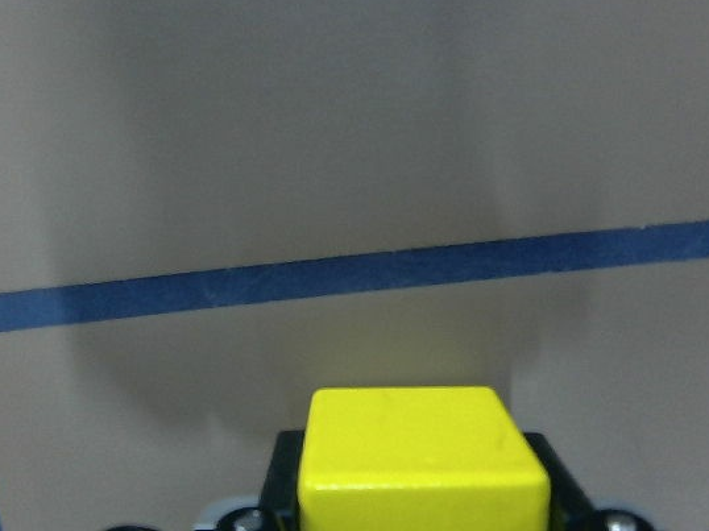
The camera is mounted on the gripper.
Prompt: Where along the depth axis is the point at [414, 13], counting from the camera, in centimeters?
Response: approximately 16.5 cm

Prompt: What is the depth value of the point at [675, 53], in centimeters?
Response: approximately 17.1 cm

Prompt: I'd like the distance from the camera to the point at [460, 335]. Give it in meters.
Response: approximately 0.183 m

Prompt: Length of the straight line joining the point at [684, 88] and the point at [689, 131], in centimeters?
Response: approximately 1.2 cm

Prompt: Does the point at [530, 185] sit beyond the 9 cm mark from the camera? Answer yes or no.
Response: yes

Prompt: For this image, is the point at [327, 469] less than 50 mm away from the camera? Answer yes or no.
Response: no

